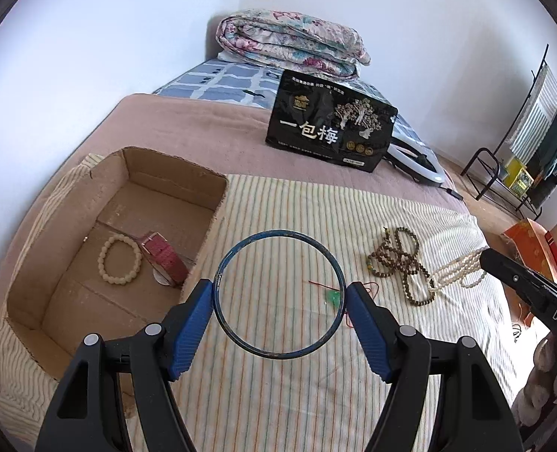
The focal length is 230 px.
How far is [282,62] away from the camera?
2.934 ft

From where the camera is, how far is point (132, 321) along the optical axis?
17.8 cm

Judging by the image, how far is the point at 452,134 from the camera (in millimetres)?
1479

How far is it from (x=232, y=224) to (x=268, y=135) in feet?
0.70

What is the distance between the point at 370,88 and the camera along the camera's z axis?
119.6cm

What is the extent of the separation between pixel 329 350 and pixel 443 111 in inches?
79.96

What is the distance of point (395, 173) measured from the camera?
0.48m

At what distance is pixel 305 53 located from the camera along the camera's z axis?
0.86m

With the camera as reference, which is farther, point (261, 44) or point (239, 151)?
point (261, 44)

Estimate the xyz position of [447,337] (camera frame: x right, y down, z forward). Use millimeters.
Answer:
(248, 165, 241)

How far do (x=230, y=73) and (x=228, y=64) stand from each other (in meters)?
0.18

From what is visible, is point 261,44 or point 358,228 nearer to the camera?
point 358,228

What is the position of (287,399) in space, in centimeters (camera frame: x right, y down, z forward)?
(0.9, 16.6, 17.4)

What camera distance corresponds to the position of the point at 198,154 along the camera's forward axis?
14.16 inches

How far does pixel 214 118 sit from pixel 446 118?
6.312 ft

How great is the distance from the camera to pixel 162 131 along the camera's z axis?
381mm

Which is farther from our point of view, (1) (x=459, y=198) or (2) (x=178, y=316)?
(1) (x=459, y=198)
